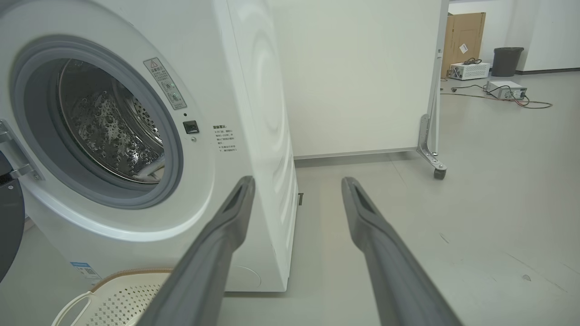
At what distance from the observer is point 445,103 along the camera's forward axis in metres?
1.697

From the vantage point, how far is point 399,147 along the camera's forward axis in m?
1.004

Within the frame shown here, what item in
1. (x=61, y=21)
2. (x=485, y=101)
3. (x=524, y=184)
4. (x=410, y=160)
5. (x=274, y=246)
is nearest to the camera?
(x=61, y=21)

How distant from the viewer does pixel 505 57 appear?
223.0cm

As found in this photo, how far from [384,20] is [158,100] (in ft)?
2.632

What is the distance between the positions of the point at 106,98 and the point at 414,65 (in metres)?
1.054

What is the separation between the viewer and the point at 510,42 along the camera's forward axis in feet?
7.776

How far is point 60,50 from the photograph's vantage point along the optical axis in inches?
11.96

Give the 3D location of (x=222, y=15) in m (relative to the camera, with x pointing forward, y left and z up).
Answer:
(0.282, 0.083, 0.186)

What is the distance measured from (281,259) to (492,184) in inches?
33.44

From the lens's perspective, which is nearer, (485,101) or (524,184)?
(524,184)

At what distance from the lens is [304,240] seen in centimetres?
70.9

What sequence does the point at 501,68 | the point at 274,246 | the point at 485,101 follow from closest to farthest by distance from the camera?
1. the point at 274,246
2. the point at 485,101
3. the point at 501,68

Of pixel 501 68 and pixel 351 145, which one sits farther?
pixel 501 68

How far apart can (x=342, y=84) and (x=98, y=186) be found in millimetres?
826

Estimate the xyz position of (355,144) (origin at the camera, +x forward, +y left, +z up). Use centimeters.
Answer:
(99.7, -30.2, 7.2)

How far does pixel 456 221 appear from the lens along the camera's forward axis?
2.246 feet

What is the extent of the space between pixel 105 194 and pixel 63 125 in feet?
0.562

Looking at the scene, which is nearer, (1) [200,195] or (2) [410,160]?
(1) [200,195]

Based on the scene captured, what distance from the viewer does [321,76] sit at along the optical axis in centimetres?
86.8

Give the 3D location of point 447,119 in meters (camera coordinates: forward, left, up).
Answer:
(1.418, -1.028, 0.268)

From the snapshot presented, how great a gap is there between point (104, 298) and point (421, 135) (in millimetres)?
1192

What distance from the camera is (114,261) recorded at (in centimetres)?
52.9
